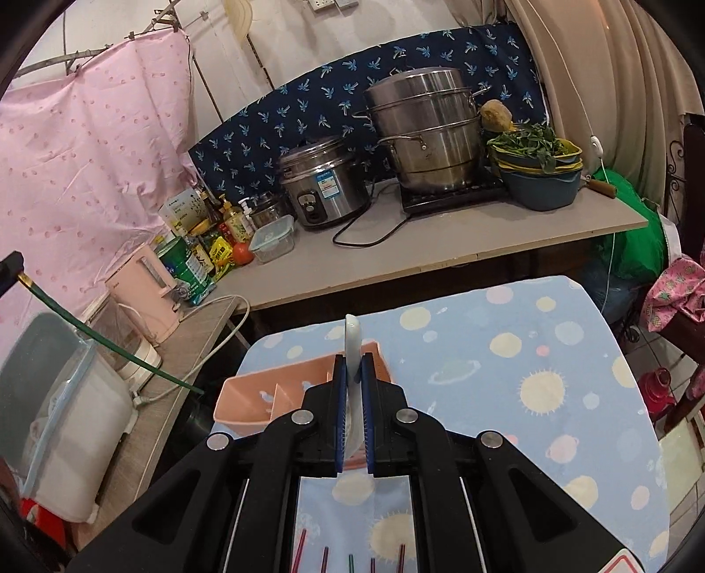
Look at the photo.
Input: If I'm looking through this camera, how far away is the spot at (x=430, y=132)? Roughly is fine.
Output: approx. 528mm
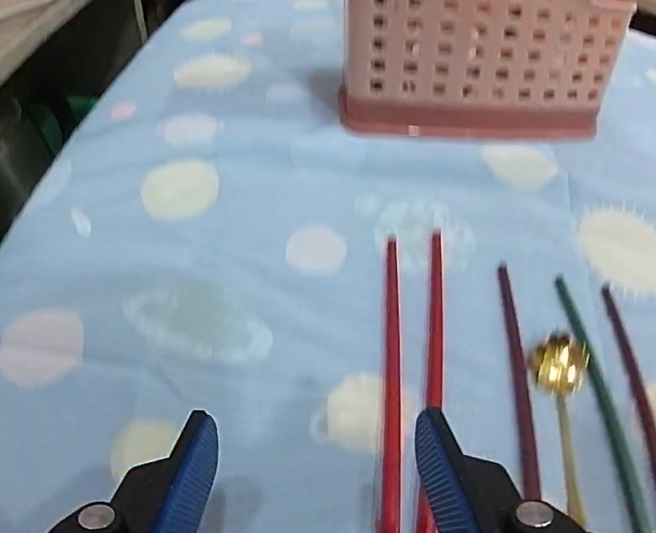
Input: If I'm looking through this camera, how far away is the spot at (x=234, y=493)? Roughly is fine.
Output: approx. 172mm
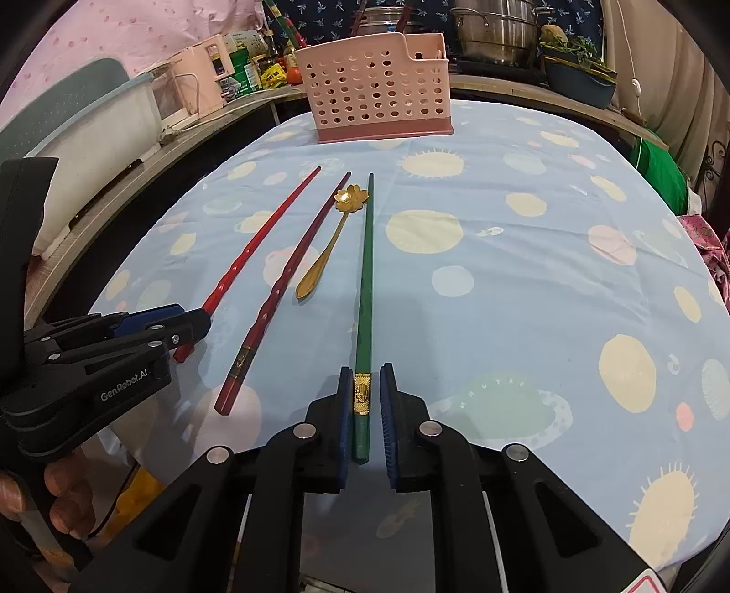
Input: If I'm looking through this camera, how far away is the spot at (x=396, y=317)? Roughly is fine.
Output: approx. 149mm
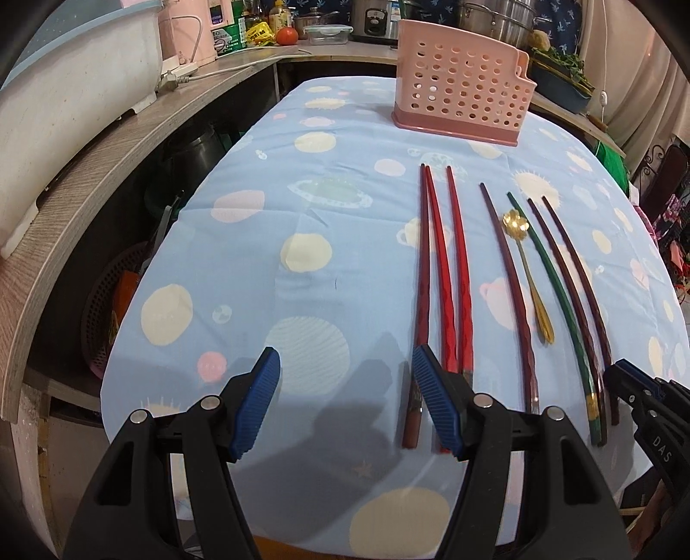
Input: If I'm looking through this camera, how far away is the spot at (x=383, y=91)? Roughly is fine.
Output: approx. 381mm
